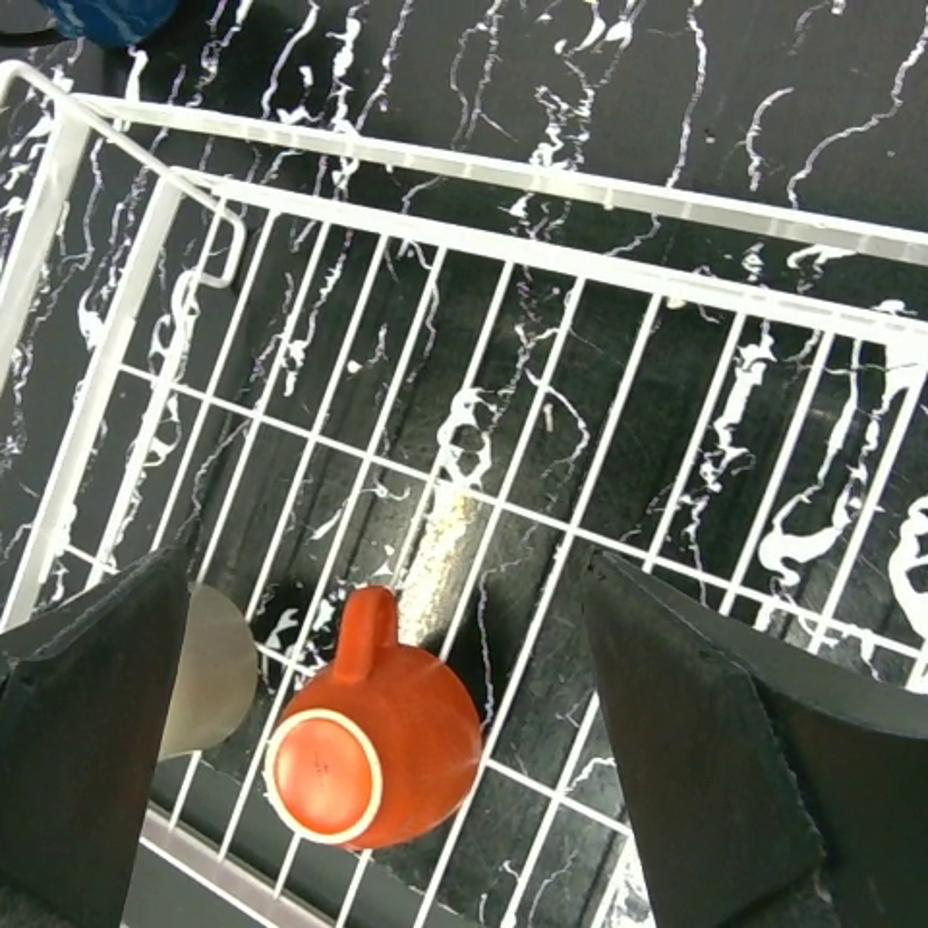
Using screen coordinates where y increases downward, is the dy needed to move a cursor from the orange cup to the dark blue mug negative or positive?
Negative.
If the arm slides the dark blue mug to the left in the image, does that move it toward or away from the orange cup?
Away from.
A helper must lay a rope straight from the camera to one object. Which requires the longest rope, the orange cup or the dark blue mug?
The dark blue mug.
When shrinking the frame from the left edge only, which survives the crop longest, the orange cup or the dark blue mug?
The orange cup.
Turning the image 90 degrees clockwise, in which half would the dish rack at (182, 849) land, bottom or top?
Top.
